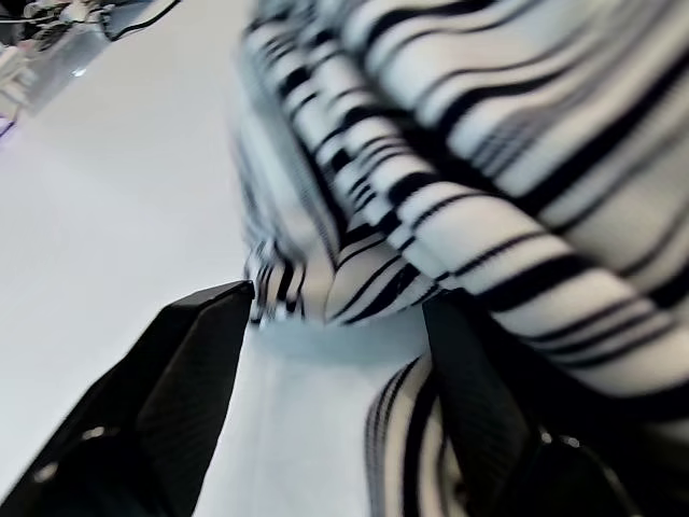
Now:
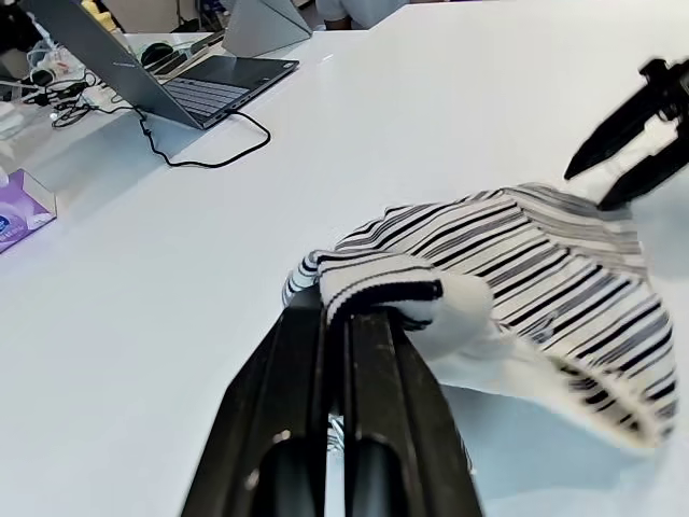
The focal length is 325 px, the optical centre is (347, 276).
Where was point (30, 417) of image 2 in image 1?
out of view
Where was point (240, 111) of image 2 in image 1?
out of view
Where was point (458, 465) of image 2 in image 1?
on the gripper
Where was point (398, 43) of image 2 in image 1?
out of view
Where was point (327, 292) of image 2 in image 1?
moved
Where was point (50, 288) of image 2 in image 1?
out of view
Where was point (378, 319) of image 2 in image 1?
on the gripper
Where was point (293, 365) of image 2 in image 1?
on the gripper
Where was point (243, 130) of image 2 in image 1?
out of view
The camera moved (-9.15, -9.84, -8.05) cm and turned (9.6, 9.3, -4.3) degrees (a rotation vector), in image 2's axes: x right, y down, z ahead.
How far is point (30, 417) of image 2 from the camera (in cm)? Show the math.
Match in image 1: out of view, so can't triangulate
Depth ≈ 28.4 cm
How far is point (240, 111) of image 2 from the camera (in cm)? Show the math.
Match in image 1: out of view, so can't triangulate
Depth ≈ 57.4 cm
